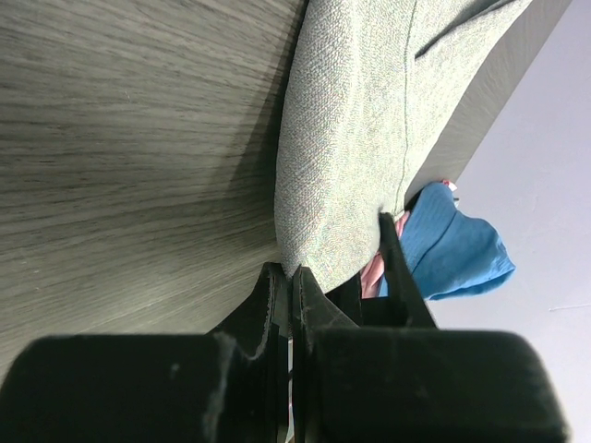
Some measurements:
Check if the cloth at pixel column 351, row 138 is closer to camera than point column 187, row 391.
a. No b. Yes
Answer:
a.
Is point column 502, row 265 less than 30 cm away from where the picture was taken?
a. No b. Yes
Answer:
a.
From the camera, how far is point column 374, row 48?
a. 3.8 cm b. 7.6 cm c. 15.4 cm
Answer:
c.
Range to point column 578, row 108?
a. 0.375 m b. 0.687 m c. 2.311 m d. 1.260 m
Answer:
b.
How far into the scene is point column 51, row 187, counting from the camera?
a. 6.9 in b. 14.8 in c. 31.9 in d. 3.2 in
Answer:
d.
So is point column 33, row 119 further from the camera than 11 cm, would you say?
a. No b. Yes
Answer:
a.
